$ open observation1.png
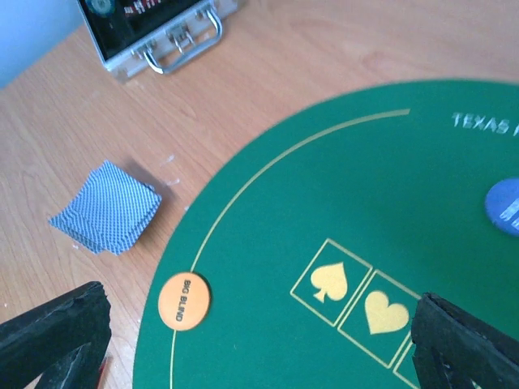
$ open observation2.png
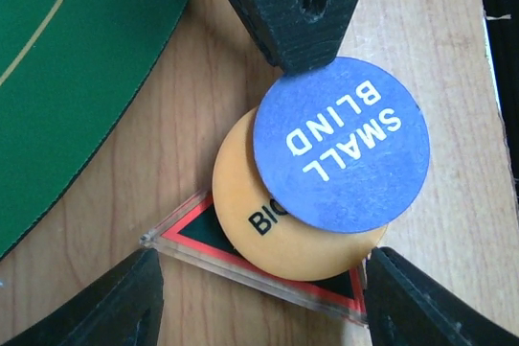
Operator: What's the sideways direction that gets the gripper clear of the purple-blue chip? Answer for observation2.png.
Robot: left
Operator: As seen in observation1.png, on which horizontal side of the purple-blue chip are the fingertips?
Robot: left
